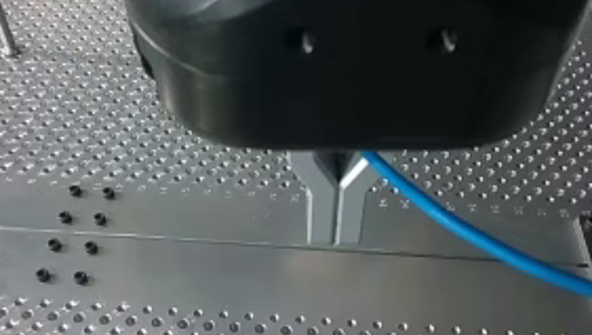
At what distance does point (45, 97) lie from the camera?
659 millimetres

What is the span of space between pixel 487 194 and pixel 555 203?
0.060 meters

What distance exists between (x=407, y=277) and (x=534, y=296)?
101mm

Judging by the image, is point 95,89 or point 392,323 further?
point 95,89

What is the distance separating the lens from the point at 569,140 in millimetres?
640

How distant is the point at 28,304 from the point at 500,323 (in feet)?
1.206

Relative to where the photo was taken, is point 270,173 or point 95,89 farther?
point 95,89

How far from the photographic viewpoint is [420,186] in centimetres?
59.3

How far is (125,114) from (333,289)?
0.935ft

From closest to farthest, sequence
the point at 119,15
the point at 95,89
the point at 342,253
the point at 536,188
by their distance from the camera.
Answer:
the point at 342,253, the point at 536,188, the point at 95,89, the point at 119,15

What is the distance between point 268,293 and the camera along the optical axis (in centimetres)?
50.7

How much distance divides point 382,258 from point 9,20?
20.44 inches

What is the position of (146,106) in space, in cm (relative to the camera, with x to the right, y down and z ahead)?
(-15.3, -6.2, 65.5)

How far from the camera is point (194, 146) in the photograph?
0.618 meters

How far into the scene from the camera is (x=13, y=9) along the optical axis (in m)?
0.762

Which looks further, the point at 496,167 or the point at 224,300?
the point at 496,167

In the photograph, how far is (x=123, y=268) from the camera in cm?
51.9

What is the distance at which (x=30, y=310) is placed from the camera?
49.0 cm

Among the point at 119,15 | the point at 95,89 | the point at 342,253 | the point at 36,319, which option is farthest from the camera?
the point at 119,15

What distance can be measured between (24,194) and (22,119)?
10.3 centimetres

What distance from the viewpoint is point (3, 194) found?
0.568m

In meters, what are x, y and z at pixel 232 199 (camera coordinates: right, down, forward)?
(-0.057, 0.028, 0.573)

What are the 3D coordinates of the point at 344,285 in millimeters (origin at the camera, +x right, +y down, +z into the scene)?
(39, 96, 516)
